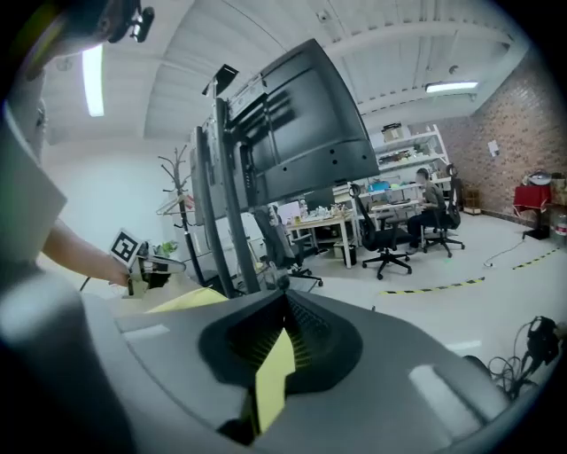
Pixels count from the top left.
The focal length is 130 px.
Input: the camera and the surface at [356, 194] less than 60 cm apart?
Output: No
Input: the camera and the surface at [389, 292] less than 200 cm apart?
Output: Yes
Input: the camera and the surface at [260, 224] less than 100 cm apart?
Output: No
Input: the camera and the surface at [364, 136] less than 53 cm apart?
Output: Yes
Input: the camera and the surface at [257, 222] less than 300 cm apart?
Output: Yes
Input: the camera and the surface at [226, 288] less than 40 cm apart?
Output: No
